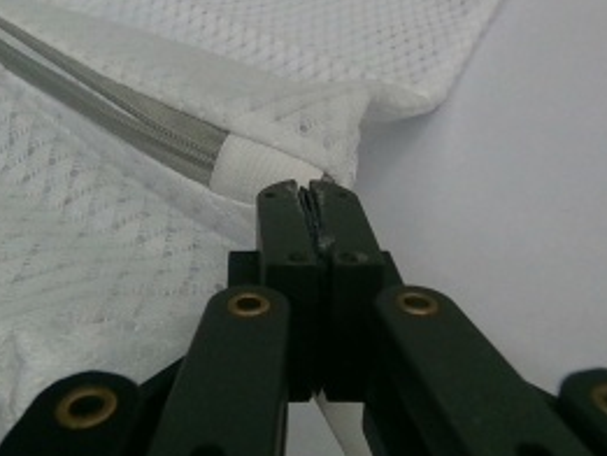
The camera depth at the spot at pixel 56,352 is 4.3 in.
Relative to the camera, the spot at pixel 36,177 sits at a depth of 6.5 in.
The distance between the lens and the spot at pixel 380,182 is 7.1 in.
